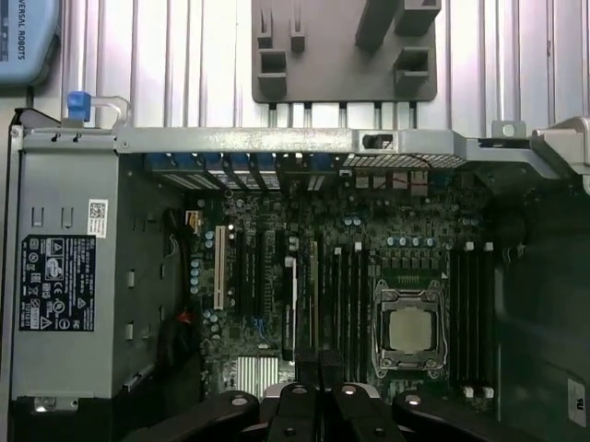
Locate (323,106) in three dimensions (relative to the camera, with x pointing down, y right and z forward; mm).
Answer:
(-136, 33, 412)

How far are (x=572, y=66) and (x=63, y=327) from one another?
0.561m

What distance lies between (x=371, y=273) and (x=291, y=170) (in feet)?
0.532

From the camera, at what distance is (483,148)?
255 millimetres

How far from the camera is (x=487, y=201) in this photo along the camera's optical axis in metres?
0.389

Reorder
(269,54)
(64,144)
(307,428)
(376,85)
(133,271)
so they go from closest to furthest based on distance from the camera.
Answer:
1. (307,428)
2. (64,144)
3. (133,271)
4. (269,54)
5. (376,85)

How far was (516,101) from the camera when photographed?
41.2 cm

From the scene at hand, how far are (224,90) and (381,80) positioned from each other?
0.177m

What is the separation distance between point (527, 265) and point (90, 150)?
1.218 ft

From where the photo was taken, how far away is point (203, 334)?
383 mm

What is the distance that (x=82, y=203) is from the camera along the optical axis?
24.2 centimetres

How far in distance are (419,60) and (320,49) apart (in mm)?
109

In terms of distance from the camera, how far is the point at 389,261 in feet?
1.263

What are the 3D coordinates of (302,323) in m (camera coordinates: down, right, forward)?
(0.102, 0.010, 0.383)

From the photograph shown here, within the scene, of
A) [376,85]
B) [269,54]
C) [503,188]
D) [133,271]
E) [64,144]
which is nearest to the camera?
[64,144]

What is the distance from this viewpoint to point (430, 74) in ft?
1.338

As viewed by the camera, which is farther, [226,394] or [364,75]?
[364,75]

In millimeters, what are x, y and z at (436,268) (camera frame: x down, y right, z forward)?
(44, 151, 385)

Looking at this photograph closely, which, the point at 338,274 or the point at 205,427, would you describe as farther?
the point at 338,274

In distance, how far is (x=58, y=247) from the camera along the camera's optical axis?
241 millimetres

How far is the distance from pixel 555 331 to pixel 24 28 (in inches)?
22.98

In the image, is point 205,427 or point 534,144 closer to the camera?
point 205,427

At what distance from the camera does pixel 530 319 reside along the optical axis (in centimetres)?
32.5
